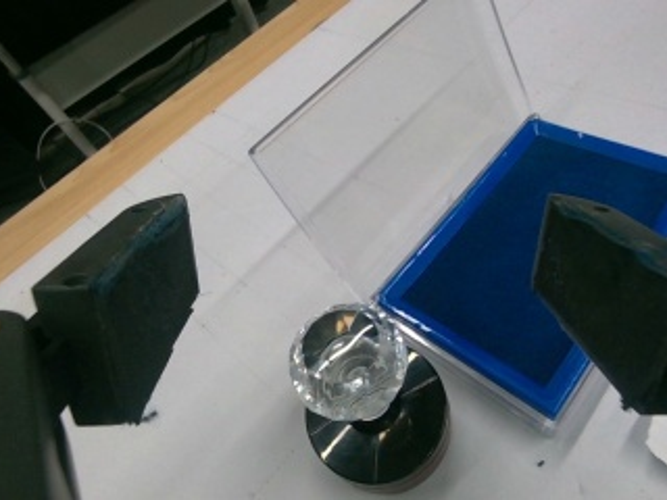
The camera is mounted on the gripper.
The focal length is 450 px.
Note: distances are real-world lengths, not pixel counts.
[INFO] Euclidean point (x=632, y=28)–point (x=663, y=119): 3.5 in.
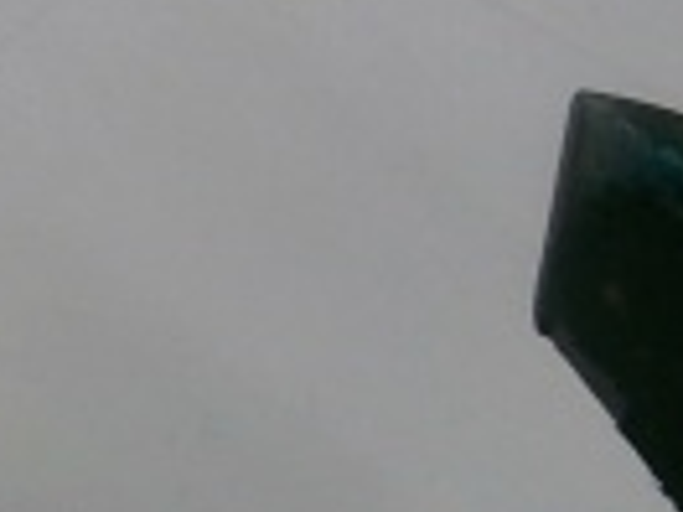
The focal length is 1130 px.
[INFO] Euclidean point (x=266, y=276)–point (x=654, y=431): 5.0 in.
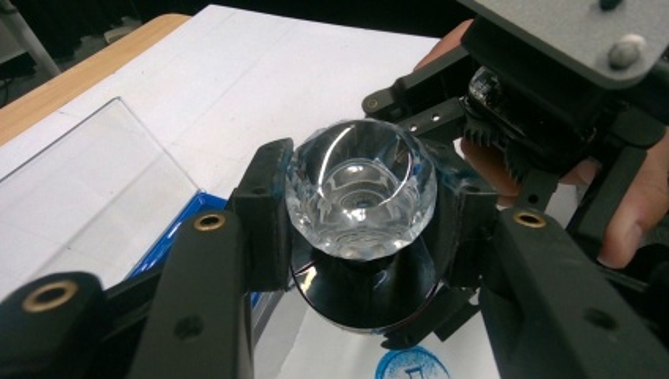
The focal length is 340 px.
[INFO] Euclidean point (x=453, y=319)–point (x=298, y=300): 4.4 in.
